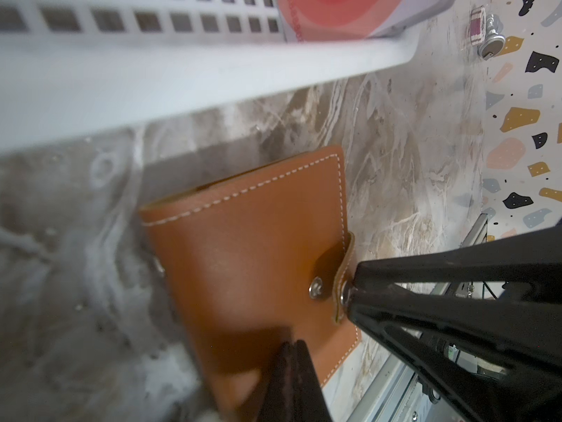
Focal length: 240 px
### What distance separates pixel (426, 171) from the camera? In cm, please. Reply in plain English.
The z-distance from the camera to pixel (426, 171) is 22.9 centimetres.

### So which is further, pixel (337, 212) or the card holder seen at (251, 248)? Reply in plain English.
Comparing the card holder seen at (251, 248) and pixel (337, 212), the more distant object is pixel (337, 212).

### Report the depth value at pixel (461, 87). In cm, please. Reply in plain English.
The range from the camera to pixel (461, 87) is 29.1 centimetres.

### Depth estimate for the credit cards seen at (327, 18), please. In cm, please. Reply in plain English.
The depth of the credit cards seen at (327, 18) is 8.8 centimetres.

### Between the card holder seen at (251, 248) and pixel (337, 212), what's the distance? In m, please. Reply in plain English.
The direct distance between the card holder seen at (251, 248) and pixel (337, 212) works out to 0.044 metres.

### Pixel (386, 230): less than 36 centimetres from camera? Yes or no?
yes

